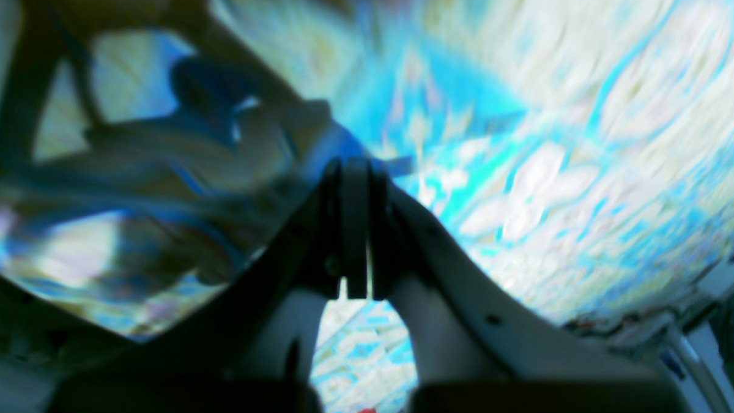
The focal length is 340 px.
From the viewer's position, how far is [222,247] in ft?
0.46

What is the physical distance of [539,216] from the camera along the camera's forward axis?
0.716 feet

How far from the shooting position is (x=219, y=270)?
0.485 ft

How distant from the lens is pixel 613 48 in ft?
0.45

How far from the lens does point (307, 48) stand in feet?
0.31

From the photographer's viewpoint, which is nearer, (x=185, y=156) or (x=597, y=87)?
(x=185, y=156)

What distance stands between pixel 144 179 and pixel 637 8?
187 millimetres

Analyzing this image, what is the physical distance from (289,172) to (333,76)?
39 mm

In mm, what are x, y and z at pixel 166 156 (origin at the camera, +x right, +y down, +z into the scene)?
(-63, -15, 102)

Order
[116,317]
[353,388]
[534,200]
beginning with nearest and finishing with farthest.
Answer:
[116,317]
[534,200]
[353,388]

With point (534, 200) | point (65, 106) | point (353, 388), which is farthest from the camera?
point (353, 388)

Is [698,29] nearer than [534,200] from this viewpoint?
Yes

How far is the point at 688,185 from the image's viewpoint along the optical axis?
270 mm

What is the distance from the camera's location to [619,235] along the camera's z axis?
29.4 cm

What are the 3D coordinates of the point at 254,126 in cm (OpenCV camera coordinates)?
(-3.6, -2.6, 10.6)

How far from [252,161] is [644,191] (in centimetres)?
27.7

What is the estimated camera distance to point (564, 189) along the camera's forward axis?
8.06 inches

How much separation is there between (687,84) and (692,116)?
0.04 metres

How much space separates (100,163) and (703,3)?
0.761ft

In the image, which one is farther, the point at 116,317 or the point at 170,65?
the point at 116,317

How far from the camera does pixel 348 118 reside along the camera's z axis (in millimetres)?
116

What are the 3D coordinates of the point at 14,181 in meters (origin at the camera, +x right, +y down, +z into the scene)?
(-0.100, -0.007, 0.091)

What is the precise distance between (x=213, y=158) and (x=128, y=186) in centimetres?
2.8
